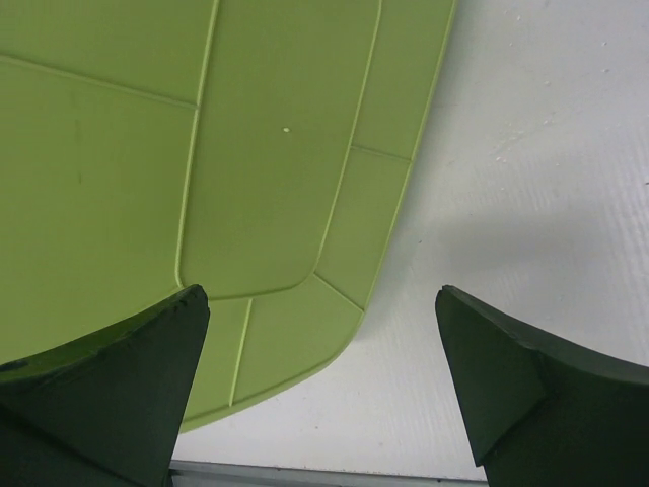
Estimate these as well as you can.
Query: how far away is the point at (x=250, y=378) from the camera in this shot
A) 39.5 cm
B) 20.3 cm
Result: B
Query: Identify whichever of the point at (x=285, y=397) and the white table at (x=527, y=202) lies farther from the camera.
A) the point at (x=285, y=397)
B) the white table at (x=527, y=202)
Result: A
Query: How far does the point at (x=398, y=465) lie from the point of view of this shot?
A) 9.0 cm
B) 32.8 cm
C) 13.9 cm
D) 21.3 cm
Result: B
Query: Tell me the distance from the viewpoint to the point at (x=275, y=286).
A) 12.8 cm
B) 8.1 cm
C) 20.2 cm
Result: C
